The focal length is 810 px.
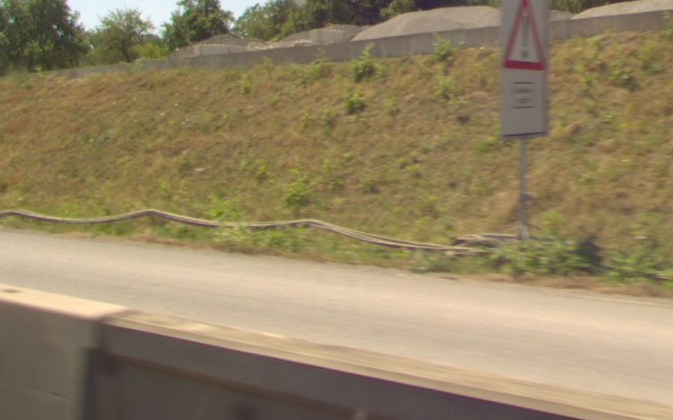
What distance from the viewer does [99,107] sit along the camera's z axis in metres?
24.9

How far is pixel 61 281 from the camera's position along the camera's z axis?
9.30 m

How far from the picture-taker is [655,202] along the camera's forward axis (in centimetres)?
1133

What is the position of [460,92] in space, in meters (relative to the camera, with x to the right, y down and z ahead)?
(2.63, -2.38, 16.93)

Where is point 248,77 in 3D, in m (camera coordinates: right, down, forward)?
(-2.27, -3.39, 22.07)

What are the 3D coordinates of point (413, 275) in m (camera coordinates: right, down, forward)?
(0.90, 0.72, 9.44)

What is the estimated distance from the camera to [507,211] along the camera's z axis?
1262 cm

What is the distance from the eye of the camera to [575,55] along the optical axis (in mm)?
16076

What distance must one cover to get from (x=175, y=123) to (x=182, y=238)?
8.81 meters

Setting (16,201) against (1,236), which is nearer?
(1,236)

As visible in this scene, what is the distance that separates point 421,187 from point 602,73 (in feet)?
14.2

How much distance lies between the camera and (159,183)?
1897cm

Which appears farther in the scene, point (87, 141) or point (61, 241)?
point (87, 141)

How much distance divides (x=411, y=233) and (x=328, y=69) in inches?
335

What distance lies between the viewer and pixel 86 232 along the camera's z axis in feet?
47.5

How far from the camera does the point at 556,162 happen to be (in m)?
13.4

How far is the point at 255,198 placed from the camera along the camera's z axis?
53.7ft

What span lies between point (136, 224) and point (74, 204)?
4.52 metres

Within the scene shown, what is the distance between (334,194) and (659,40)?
23.1ft

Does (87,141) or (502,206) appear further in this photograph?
(87,141)

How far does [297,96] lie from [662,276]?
1310cm

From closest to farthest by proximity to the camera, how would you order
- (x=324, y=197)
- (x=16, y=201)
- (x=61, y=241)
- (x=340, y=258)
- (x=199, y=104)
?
(x=340, y=258) → (x=61, y=241) → (x=324, y=197) → (x=16, y=201) → (x=199, y=104)

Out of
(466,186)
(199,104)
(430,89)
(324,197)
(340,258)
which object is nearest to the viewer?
(340,258)
